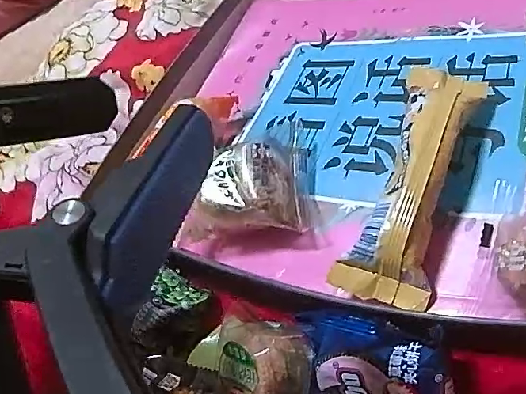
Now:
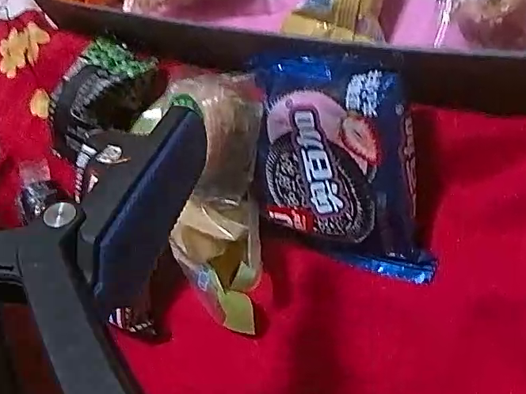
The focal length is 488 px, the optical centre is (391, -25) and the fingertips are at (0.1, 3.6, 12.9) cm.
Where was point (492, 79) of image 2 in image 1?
out of view
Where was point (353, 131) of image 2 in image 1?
[396, 392]
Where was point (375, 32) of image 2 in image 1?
[419, 280]
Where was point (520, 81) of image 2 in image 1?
out of view
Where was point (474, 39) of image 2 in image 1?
[515, 297]
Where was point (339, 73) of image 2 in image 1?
[383, 337]
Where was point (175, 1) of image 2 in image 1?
[224, 232]
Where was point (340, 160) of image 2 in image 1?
out of view
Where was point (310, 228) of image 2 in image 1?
out of view
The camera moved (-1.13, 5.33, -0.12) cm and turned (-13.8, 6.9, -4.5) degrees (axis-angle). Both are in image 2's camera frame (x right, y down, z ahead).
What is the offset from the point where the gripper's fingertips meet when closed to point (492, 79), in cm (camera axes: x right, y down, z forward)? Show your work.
Same point in image 1: out of view, so can't triangulate
Estimated depth ≈ 14.7 cm
Right of the camera = (x - centre x) * depth / focal length = (492 - 391) * 14.7 / 488 = 3.0 cm
Down from the camera = (y - centre y) * depth / focal length = (79 - (-25)) * 14.7 / 488 = 3.1 cm
Offset = (right, down, depth) - fingertips = (3.0, 3.1, 14.7) - (0.1, 3.6, 12.9) = (2.9, -0.5, 1.8) cm
Between the fingers? no
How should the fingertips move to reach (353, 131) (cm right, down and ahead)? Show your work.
Same point in image 1: (396, 392)
Lens distortion: too large to triangulate
Estimated depth ≈ 13.7 cm
Right of the camera ≈ -1.1 cm
Down from the camera ≈ 4.6 cm
Offset = (right, down, depth) - fingertips = (-1.1, 4.6, 13.7) - (0.1, 3.6, 12.9) = (-1.2, 1.0, 0.8) cm
Between the fingers? maybe
